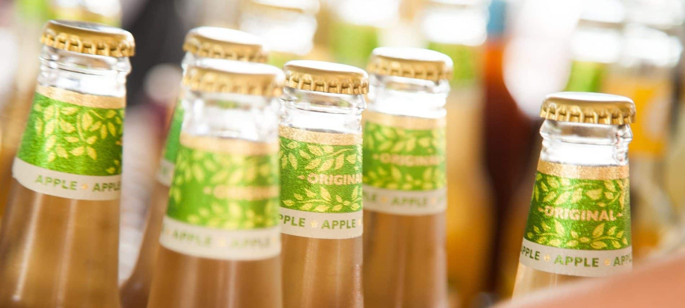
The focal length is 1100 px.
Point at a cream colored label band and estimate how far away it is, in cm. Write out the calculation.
Pixel: (220, 241)
Endpoints: (159, 237), (280, 246)
Size in pixels = √((280 − 159)² + (246 − 237)²) = 121 px
True size ≈ 3.9 cm
Distance = focal length × true size ÷ size in pixels = 1100 × 3.9 ÷ 121 = 35.5 cm
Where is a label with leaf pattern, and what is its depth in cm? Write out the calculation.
Pixel: (224, 200)
Endpoints: (219, 259), (229, 139)
Size in pixels = √((229 − 219)² + (259 − 139)²) = 120 px
True size ≈ 3.8 cm
Distance = focal length × true size ÷ size in pixels = 1100 × 3.8 ÷ 120 = 34.8 cm
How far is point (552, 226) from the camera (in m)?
0.41
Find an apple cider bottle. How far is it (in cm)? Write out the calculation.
Pixel: (579, 192)
Endpoints: (560, 282), (595, 94)
Size in pixels = √((595 − 560)² + (282 − 94)²) = 191 px
True size ≈ 7.1 cm
Distance = focal length × true size ÷ size in pixels = 1100 × 7.1 ÷ 191 = 40.9 cm
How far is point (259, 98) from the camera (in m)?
0.35
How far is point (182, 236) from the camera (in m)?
0.35
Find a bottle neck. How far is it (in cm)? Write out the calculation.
Pixel: (229, 116)
Endpoints: (184, 111), (276, 120)
Size in pixels = √((276 − 184)² + (120 − 111)²) = 92 px
True size ≈ 2.9 cm
Distance = focal length × true size ÷ size in pixels = 1100 × 2.9 ÷ 92 = 34.7 cm
